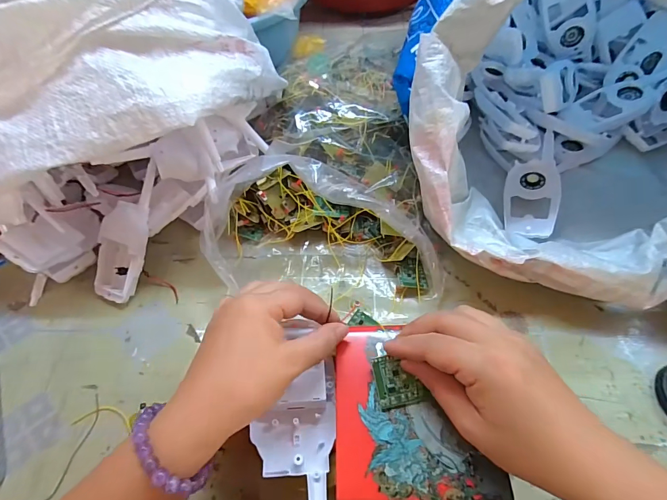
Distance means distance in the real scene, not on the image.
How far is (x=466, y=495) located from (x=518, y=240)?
0.249 metres

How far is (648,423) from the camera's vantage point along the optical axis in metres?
0.317

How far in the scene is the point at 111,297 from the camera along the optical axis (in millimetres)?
407

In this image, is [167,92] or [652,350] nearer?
[167,92]

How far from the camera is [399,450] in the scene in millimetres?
235

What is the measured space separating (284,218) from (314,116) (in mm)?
123

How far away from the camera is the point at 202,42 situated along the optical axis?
330 mm

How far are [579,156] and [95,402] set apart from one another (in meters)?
0.636

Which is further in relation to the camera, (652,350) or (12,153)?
(652,350)

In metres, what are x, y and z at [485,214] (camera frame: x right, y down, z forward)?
(0.164, -0.039, 0.391)

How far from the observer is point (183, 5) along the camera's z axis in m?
0.326

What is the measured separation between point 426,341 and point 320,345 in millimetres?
70

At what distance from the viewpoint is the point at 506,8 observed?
0.997 ft

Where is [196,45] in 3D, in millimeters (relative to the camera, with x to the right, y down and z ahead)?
(-124, -186, 330)

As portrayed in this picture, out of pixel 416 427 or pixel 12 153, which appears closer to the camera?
pixel 416 427

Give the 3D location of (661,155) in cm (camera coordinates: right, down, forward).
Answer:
(45.2, -13.0, 49.9)

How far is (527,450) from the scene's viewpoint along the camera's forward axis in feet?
0.616

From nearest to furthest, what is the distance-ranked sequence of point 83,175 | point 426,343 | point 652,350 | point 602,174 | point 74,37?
1. point 426,343
2. point 74,37
3. point 652,350
4. point 83,175
5. point 602,174

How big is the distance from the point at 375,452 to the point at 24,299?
1.413 ft

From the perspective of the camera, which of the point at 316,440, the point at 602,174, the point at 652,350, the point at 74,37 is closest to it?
the point at 316,440

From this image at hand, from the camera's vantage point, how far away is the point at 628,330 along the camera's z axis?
0.367 metres

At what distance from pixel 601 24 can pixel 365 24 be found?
1.449 feet

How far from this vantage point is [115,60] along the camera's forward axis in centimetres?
30.4
